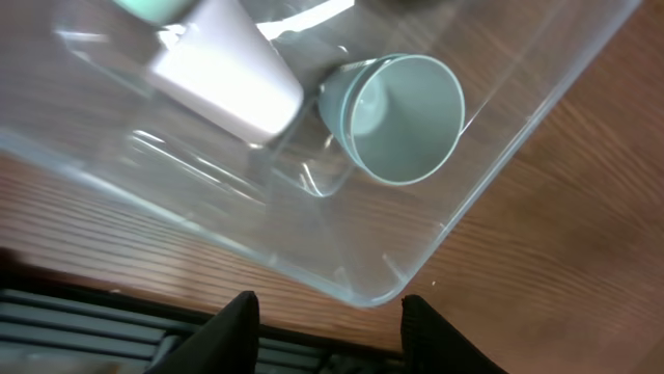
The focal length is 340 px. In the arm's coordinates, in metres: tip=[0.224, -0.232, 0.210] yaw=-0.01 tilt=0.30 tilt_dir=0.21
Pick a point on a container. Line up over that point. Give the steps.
Container: pixel (277, 198)
Where the gripper would land: (260, 133)
Gap right in the picture ~ 0.011 m
Gap up in the picture ~ -0.063 m
Picture right, in the arm's axes = (cos(yaw), sin(yaw)) = (cos(-0.01), sin(-0.01)) = (1.000, -0.010)
Picture up, in the arm's axes = (-sin(yaw), cos(yaw)) = (0.010, 1.000)
Move = gap right * picture right + gap up * picture up = 0.011 * (1.000, -0.010) + (-0.063) * (0.010, 1.000) = (0.010, -0.063) m
Goal = tip + move = (0.224, -0.232) + (0.010, -0.063) = (0.234, -0.295) m
Distance to move = sqrt(0.010**2 + (-0.063)**2) = 0.064 m
Lined up to begin with (within 0.02 m)? 0.064 >= 0.02, so no
